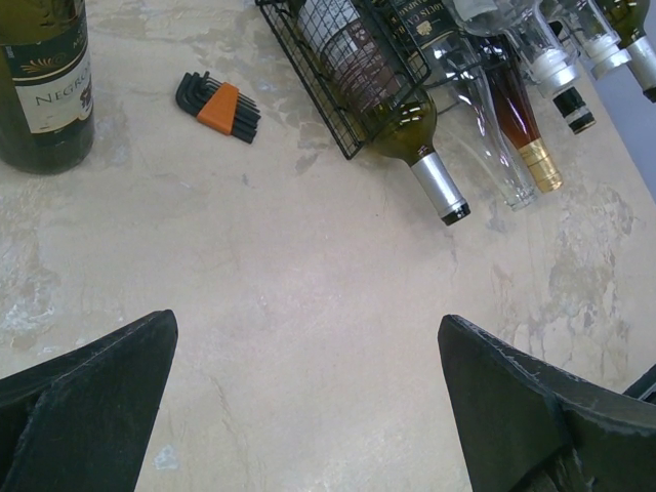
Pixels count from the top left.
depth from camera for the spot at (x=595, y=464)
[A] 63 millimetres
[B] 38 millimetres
A
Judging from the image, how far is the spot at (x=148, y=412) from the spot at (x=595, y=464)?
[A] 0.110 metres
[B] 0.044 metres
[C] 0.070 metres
A
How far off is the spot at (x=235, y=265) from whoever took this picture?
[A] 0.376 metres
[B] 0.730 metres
A
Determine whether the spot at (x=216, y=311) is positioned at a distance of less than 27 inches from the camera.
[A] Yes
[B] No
A
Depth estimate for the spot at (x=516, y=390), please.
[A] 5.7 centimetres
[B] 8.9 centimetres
B
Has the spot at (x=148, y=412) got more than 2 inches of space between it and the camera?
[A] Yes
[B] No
A
